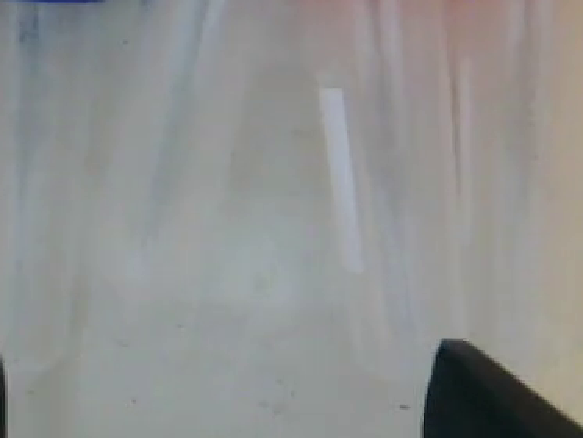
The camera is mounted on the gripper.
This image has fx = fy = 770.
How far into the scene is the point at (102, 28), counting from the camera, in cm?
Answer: roughly 19.2 cm
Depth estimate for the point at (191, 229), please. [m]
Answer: roughly 0.207 m
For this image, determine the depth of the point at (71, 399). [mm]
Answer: roughly 219 mm
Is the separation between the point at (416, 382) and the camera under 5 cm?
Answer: no
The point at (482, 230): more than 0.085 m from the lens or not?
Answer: yes
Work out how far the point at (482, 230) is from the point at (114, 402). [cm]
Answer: roughly 11.3 cm
